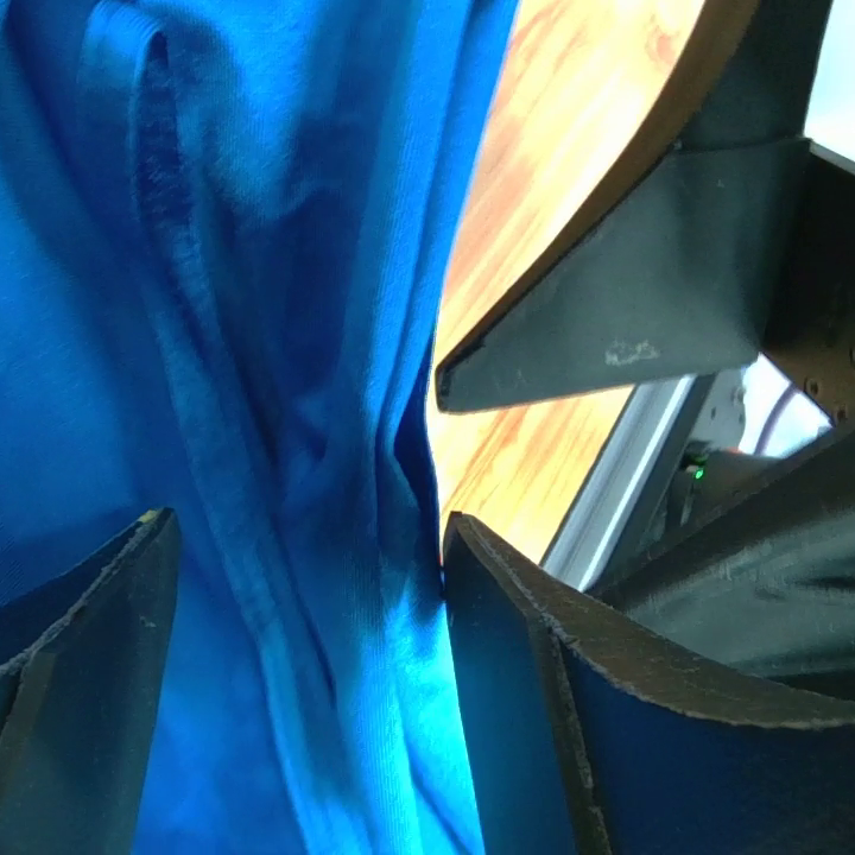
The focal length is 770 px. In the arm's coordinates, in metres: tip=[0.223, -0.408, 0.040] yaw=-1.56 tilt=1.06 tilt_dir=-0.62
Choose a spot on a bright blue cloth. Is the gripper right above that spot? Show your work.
Bright blue cloth: at (32, 239)
Where the gripper would land: (311, 533)
Offset right in the image ≈ -0.046 m
Offset up in the image ≈ 0.052 m
Image right, in the arm's axes = (cos(yaw), sin(yaw)) = (cos(-1.56), sin(-1.56)) = (0.011, -1.000)
Image up, in the arm's axes = (-sin(yaw), cos(yaw)) = (1.000, 0.011)
Move = offset right × image right + offset up × image up = -0.046 × (0.011, -1.000) + 0.052 × (1.000, 0.011) = (0.051, 0.047) m
Target = tip + move = (0.223, -0.408) + (0.051, 0.047) = (0.274, -0.361) m
Distance to move = √(0.051² + 0.047²) = 0.069 m
Lined up (within 0.02 m)? 0.069 ≥ 0.02, so no
